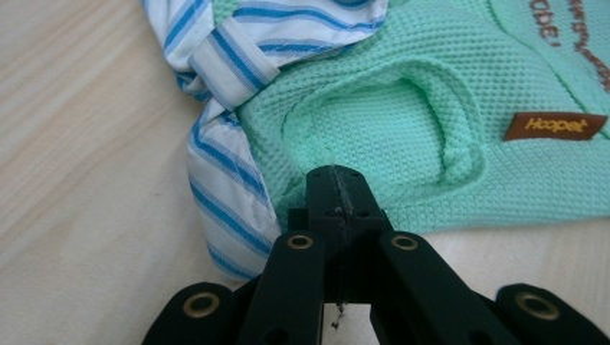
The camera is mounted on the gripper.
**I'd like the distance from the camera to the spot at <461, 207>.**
about 4.7 in

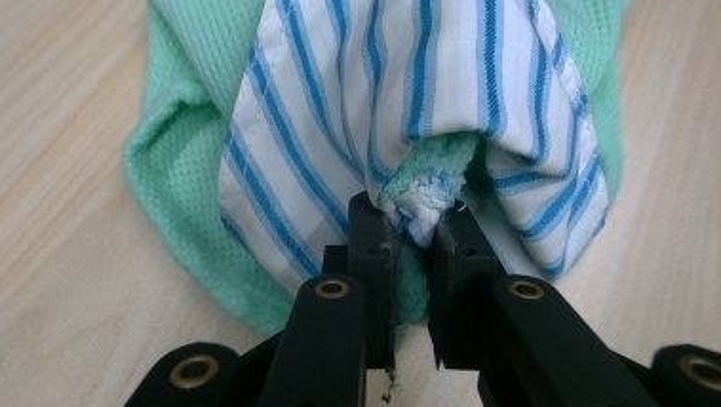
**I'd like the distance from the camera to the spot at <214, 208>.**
about 4.5 in

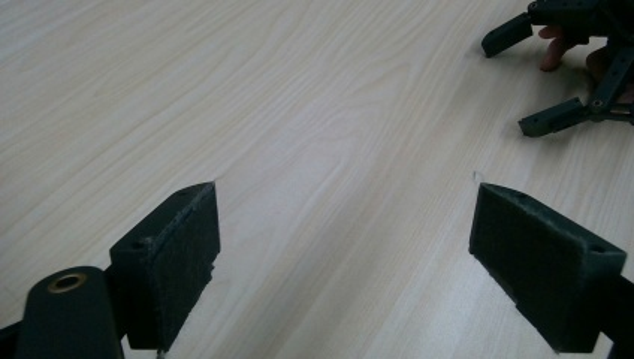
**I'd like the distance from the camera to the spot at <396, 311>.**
about 7.6 in

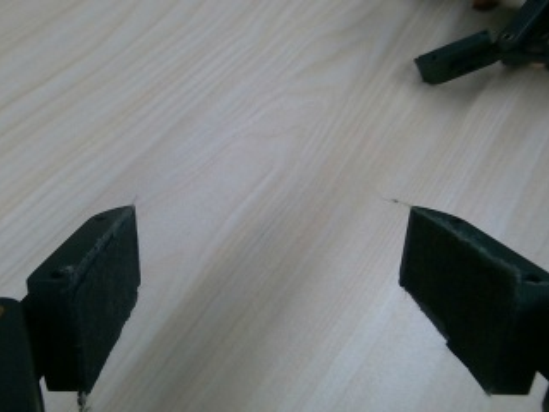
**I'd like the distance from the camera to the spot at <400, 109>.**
about 9.7 in

